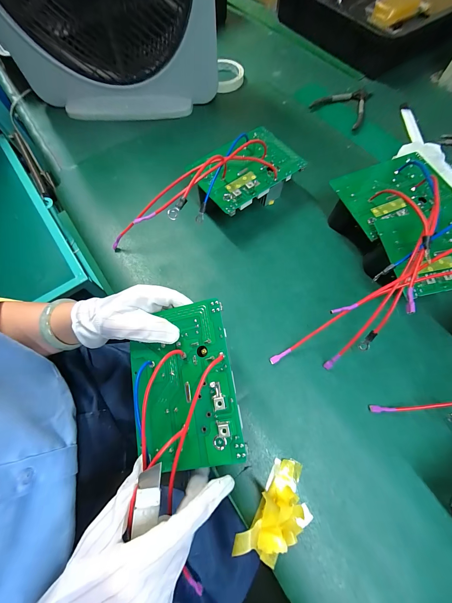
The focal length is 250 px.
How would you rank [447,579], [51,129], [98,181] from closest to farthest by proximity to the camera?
1. [447,579]
2. [98,181]
3. [51,129]

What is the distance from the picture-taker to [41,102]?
20.11 inches

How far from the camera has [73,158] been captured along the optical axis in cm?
46.3

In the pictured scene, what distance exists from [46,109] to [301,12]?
2.105ft

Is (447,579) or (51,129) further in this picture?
(51,129)

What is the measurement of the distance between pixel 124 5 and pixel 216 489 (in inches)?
25.10

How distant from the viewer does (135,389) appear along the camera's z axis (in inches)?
10.23

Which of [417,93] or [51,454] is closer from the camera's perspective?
[51,454]

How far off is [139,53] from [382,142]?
0.478 m

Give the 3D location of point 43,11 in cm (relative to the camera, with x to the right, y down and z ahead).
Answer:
(-27.6, -43.8, 37.2)

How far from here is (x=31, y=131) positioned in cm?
50.2

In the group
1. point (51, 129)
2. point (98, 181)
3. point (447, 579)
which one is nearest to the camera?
point (447, 579)

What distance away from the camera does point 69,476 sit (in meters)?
0.261

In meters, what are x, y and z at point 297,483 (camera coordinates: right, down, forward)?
(0.079, 0.200, 0.270)

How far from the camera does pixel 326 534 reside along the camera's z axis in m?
0.256

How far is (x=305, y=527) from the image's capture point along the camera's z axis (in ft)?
0.834

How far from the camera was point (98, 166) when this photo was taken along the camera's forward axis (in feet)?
1.484

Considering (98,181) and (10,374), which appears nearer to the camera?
(10,374)

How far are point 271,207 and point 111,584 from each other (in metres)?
0.463

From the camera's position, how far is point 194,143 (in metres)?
0.480

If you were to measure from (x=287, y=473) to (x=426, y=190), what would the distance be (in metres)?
0.423

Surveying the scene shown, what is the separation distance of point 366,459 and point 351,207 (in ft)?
1.064

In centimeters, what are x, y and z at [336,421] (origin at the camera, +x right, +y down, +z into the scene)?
(13.3, 14.4, 29.7)
